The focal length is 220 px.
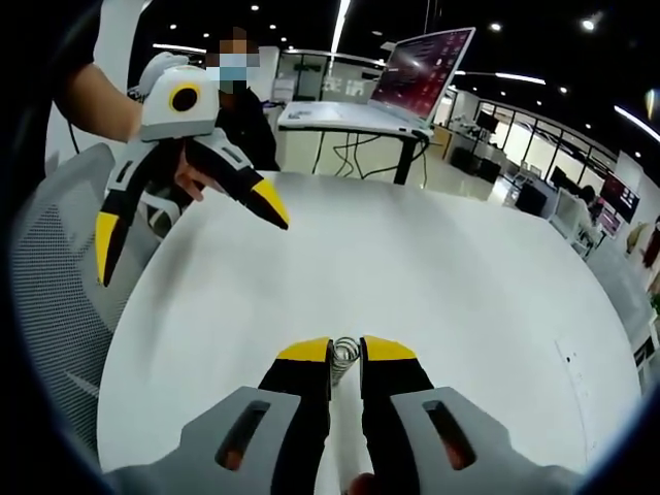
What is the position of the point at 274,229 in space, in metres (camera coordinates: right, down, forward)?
(-0.088, -0.019, 0.292)

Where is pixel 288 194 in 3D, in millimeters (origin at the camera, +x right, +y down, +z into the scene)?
(-91, -87, 377)

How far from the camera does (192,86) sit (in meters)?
0.111

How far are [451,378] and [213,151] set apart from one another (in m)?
0.292

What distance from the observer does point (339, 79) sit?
4401 mm

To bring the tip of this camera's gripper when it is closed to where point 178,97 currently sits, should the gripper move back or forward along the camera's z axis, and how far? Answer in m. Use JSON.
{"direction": "back", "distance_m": 0.018}

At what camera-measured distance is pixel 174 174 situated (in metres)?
0.167

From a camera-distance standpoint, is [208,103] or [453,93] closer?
[208,103]

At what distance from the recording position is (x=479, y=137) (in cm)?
388.8

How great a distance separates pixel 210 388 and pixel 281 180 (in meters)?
0.382

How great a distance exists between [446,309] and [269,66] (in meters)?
5.724

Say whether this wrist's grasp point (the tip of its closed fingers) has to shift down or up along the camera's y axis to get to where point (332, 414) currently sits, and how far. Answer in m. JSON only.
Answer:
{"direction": "down", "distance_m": 0.066}

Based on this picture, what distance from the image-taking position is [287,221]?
0.180 meters

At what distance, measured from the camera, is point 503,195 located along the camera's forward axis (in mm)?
3706

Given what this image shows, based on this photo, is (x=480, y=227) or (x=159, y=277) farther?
(x=480, y=227)

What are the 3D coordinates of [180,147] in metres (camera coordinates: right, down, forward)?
(-0.146, -0.088, 0.149)

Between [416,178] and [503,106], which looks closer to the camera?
[416,178]

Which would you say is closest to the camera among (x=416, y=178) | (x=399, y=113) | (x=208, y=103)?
(x=208, y=103)

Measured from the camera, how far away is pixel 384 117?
37.5cm

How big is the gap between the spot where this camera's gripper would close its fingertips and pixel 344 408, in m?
0.064

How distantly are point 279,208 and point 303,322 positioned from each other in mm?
104

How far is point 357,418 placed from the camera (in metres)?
0.126

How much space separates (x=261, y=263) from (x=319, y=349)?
0.167m

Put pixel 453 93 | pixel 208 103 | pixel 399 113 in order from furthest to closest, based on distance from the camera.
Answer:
pixel 453 93
pixel 399 113
pixel 208 103

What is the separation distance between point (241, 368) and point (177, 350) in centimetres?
6.4

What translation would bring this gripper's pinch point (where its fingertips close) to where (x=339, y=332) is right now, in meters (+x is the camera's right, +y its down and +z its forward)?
(-0.004, 0.019, 0.062)

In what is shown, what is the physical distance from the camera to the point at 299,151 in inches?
108.54
